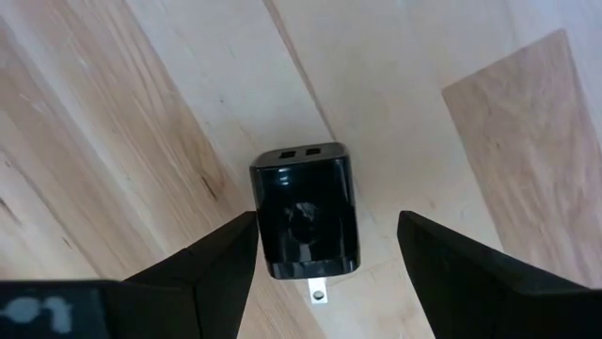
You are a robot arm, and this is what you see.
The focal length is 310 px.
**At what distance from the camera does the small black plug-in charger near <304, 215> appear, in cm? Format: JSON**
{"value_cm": 9.5}

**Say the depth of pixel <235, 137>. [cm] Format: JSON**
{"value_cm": 12.0}

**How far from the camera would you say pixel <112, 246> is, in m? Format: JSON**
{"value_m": 0.132}

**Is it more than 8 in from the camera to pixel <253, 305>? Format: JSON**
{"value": false}

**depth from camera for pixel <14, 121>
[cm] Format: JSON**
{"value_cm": 12.0}

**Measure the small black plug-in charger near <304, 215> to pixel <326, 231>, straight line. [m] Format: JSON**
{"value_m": 0.009}

